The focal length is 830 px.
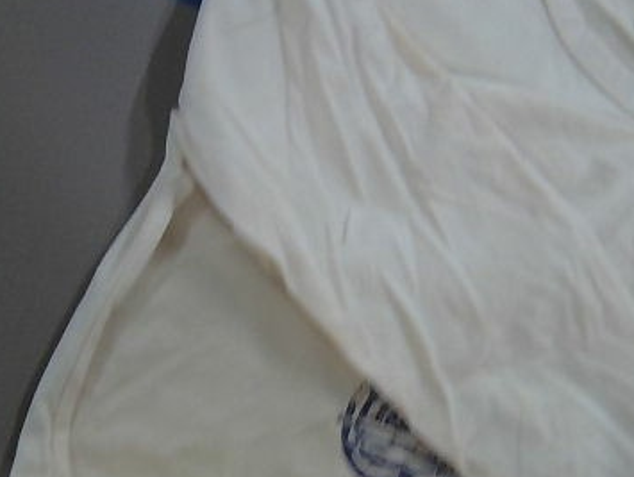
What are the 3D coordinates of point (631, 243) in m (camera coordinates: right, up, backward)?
(0.160, -0.003, -0.414)

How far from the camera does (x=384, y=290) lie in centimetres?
36.1

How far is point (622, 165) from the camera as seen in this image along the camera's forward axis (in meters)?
0.414

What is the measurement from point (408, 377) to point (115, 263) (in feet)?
0.442

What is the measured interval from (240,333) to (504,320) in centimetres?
12.7

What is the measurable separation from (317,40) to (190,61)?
0.055m

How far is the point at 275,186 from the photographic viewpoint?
343 mm

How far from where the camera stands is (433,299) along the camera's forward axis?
367mm

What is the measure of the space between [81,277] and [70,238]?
0.015 meters

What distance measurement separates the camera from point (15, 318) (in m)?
0.305

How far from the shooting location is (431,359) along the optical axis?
0.366 meters

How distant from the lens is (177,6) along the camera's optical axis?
0.332 m

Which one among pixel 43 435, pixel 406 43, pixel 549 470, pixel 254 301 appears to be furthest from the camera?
pixel 549 470

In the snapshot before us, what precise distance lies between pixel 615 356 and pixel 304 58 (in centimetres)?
21.5

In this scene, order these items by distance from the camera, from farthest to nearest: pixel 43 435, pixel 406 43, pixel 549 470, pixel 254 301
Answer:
pixel 549 470, pixel 406 43, pixel 254 301, pixel 43 435

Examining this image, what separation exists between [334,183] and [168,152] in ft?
0.230

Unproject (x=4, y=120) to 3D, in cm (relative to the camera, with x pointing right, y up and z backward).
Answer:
(-11.1, 4.2, -30.7)

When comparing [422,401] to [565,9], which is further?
[565,9]

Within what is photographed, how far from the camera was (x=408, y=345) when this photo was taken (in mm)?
364

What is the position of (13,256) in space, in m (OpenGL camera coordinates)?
(-0.108, -0.007, -0.306)

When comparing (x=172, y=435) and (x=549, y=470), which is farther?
(x=549, y=470)

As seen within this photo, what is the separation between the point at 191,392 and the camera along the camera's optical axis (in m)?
0.328
